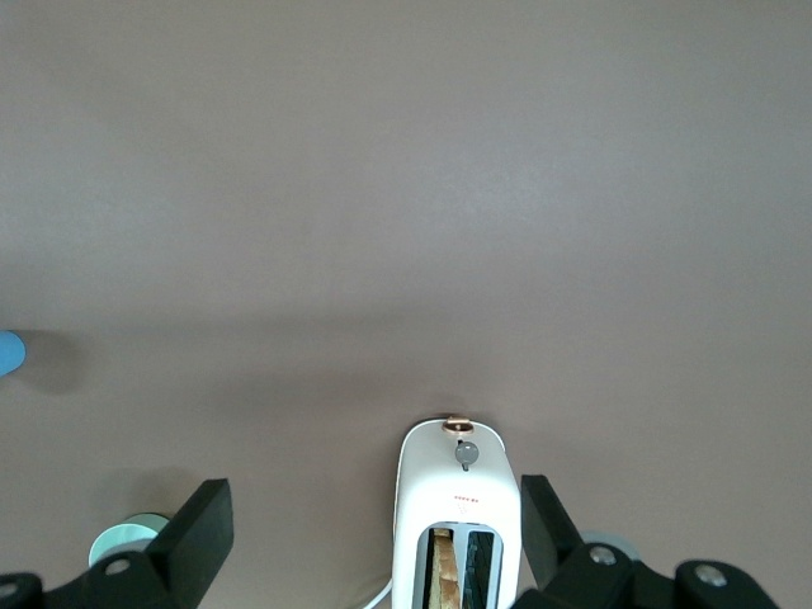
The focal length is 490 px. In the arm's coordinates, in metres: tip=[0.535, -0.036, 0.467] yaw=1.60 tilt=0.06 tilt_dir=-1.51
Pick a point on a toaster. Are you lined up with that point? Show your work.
Toaster: pixel (458, 500)
Where the gripper would land: (418, 309)
Offset right in the image ≈ 0.044 m
Offset up in the image ≈ -0.179 m
Image right, in the arm's axes = (cos(yaw), sin(yaw)) = (cos(1.60), sin(1.60)) = (-0.029, 1.000)
Image up, in the arm's axes = (-sin(yaw), cos(yaw)) = (-1.000, -0.029)
Move = offset right · image right + offset up · image up = 0.044 · (-0.029, 1.000) + (-0.179) · (-1.000, -0.029) = (0.178, 0.049) m
New position = tip + move = (0.535, -0.036) + (0.178, 0.049) = (0.713, 0.013) m
Distance to move = √(0.178² + 0.049²) = 0.185 m
Lined up (within 0.02 m)? 0.185 ≥ 0.02, so no
